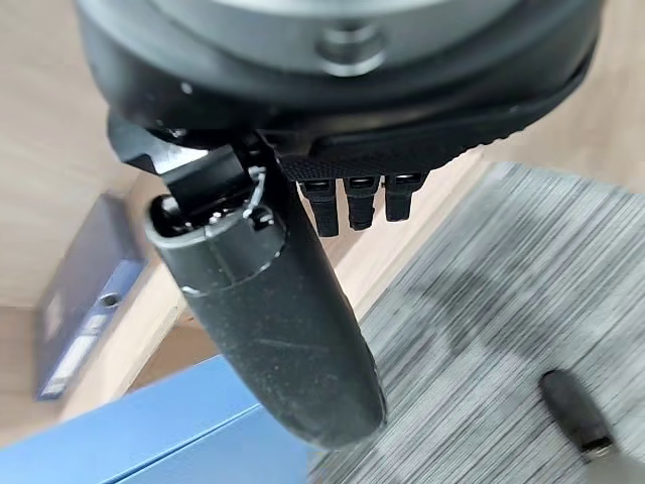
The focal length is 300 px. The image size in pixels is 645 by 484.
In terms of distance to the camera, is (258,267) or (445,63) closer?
(445,63)

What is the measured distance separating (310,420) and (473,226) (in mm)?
639

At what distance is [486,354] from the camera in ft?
1.86

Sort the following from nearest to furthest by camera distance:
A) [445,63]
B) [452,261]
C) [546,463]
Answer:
[445,63], [546,463], [452,261]

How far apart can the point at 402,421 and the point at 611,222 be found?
20.48 inches

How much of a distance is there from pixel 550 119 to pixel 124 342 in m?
0.64

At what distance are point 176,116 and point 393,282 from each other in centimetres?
68.0

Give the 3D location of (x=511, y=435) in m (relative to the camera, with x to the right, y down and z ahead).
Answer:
(0.320, 0.308, 0.518)

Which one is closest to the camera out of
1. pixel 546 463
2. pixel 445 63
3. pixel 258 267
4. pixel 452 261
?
pixel 445 63

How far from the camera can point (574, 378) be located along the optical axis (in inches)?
19.29

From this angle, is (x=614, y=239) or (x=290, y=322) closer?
(x=290, y=322)

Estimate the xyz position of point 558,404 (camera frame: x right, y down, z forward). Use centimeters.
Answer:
(36.5, 23.5, 47.2)

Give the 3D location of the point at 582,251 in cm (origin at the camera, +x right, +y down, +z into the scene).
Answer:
(44.7, -0.2, 52.8)

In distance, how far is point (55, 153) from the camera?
0.48 meters

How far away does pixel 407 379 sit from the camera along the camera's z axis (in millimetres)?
632

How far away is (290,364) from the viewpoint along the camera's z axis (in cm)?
7.9

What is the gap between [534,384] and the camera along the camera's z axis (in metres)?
0.52

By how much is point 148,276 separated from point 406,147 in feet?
1.47

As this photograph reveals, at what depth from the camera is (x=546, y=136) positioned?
445 millimetres

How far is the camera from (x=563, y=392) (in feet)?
1.57

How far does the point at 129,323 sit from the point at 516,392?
626 millimetres

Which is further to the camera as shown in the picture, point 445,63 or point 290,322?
point 290,322

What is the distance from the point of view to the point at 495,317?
572 mm
